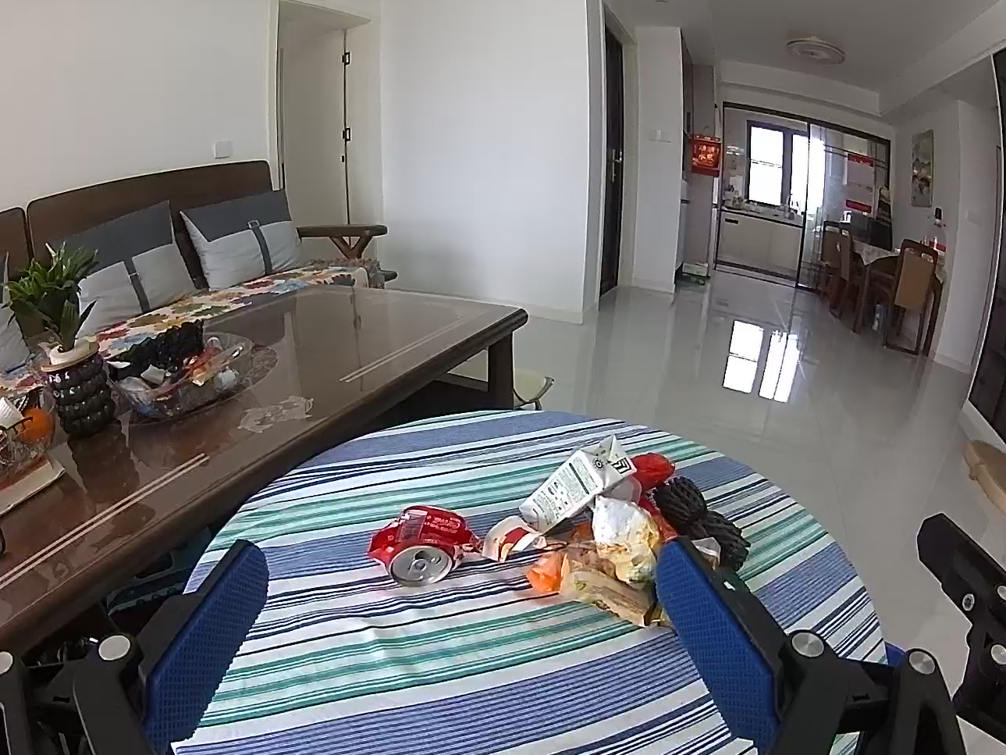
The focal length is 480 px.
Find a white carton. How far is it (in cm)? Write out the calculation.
Pixel: (577, 482)
Endpoints: (559, 465), (588, 506)
Span in the image = √((588 − 559)² + (506 − 465)²) = 50 px
Real span ≈ 4.3 cm
Distance from the camera = focal length × real span / span in the image = 480 × 4.3 / 50 = 41.3 cm
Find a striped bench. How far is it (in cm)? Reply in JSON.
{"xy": [463, 713], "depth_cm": 28.4}
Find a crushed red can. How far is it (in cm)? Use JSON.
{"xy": [421, 545], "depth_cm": 39.3}
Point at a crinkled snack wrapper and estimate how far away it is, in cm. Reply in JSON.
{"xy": [623, 541], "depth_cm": 36.7}
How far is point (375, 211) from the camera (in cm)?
304.8
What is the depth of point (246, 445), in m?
0.562
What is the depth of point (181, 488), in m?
0.471
